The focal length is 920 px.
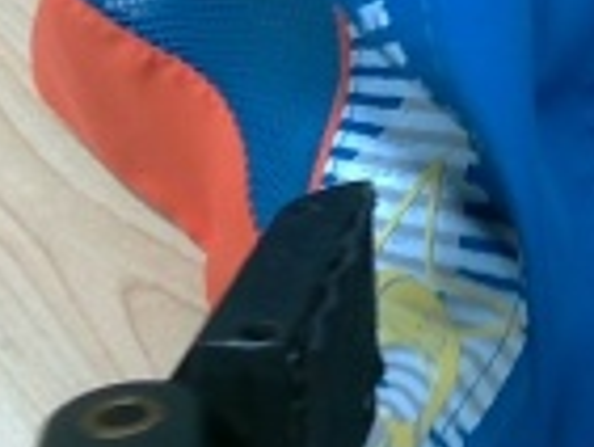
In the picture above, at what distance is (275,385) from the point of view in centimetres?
7.2

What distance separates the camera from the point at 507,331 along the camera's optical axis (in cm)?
11.0

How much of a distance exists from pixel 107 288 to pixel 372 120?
0.113 m

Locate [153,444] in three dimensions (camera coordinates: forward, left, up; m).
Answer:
(0.067, 0.009, -0.015)

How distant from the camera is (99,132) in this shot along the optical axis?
0.626ft

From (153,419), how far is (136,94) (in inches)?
4.42

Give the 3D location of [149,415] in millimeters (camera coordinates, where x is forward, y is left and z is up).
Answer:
(70, 10, -14)

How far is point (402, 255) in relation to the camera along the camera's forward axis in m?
0.099

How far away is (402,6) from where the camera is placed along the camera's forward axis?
8.5 cm

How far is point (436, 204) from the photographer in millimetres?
96

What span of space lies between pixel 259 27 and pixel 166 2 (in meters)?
0.018

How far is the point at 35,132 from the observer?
0.210 m

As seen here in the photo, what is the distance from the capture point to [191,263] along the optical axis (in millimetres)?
197

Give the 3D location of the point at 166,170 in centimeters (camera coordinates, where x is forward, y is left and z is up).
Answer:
(18.5, 2.4, 1.0)

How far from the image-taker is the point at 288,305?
0.254 feet

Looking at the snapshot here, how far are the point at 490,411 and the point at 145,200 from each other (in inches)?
4.14
